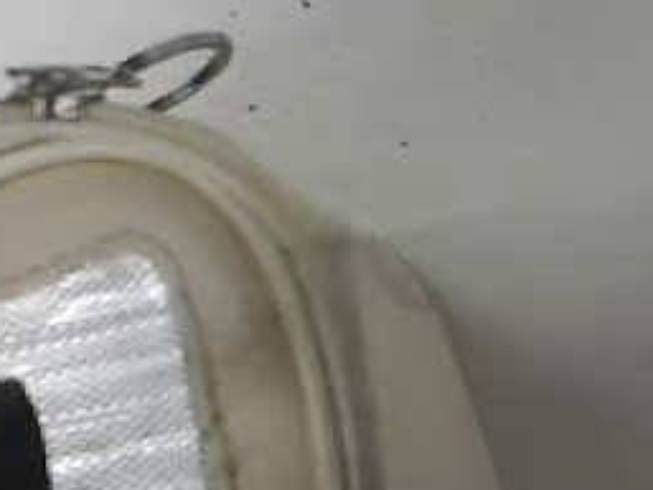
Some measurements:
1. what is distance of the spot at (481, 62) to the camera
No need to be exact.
0.29 m.
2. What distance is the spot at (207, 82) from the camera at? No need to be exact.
0.31 m.
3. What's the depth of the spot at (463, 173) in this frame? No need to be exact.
0.29 m.
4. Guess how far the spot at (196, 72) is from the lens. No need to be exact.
0.31 m.
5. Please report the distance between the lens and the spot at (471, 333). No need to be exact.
0.29 m.
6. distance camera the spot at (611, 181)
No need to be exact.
0.28 m.
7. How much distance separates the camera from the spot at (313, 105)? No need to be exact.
0.30 m.
